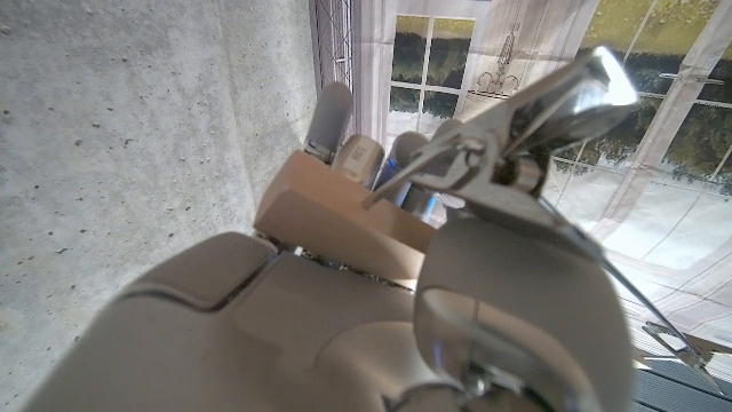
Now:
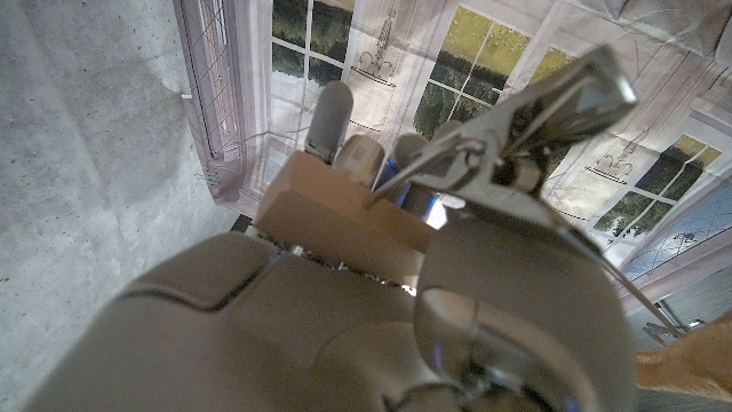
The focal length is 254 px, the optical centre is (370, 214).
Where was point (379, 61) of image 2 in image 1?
[500, 77]
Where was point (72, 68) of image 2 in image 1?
[250, 133]
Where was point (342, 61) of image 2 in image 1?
[458, 87]
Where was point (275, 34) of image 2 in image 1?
[393, 79]
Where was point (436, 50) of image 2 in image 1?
[573, 50]
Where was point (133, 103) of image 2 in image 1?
[280, 157]
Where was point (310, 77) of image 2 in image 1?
[424, 110]
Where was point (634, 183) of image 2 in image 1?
out of view
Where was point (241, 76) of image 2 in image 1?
[362, 121]
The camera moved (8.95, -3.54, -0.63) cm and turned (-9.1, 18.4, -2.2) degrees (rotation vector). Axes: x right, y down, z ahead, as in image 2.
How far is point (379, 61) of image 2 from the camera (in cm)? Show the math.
Same point in image 1: (500, 77)
Lens distortion: small, but non-square pixels can throw off triangulation
Depth by eye ≈ 54.9 cm
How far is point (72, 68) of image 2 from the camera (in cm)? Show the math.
Same point in image 1: (250, 133)
Lens distortion: small, but non-square pixels can throw off triangulation
Depth by eye ≈ 48.0 cm
